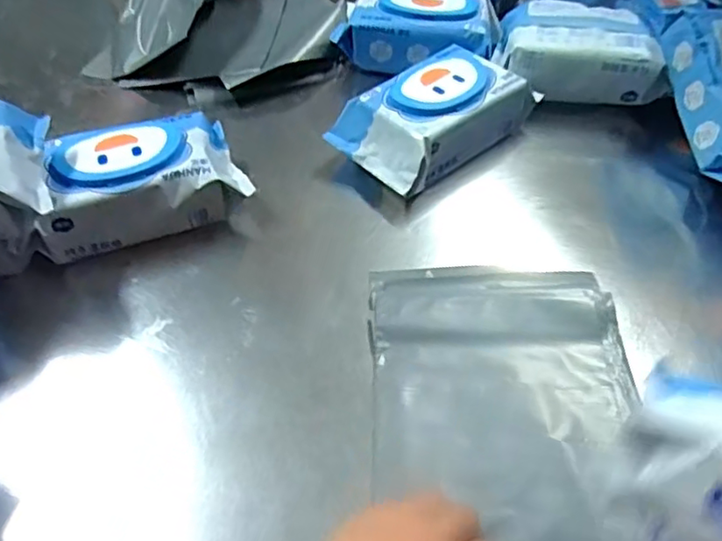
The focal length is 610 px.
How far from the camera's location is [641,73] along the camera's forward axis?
624mm

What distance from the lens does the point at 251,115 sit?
0.677 metres

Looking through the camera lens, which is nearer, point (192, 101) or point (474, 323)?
point (474, 323)

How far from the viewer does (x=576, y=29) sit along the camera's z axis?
2.094 feet

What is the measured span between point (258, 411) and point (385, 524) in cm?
15.3

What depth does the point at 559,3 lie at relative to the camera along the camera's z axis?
0.647m

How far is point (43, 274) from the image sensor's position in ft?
1.745

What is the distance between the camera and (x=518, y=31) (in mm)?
647

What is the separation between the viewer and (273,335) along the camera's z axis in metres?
0.494

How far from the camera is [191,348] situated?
48.6 cm

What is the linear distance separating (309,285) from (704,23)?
1.479ft

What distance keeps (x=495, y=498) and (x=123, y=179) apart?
388 mm

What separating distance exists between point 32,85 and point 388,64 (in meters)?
0.417

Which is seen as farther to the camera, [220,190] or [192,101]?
[192,101]

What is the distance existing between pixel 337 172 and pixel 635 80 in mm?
324

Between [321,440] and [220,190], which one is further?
[220,190]

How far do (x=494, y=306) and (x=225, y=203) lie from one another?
26.0cm

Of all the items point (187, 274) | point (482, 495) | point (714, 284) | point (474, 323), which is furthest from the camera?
point (714, 284)

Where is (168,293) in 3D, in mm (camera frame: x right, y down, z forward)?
(-166, 20, 525)

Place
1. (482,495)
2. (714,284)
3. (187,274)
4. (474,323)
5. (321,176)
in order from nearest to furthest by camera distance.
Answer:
(482,495) < (474,323) < (187,274) < (321,176) < (714,284)

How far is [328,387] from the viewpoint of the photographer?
1.509 ft

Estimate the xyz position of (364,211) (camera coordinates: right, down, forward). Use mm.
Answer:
(4, -58, 592)

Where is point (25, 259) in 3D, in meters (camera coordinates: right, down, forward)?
(-0.288, -0.009, 0.522)
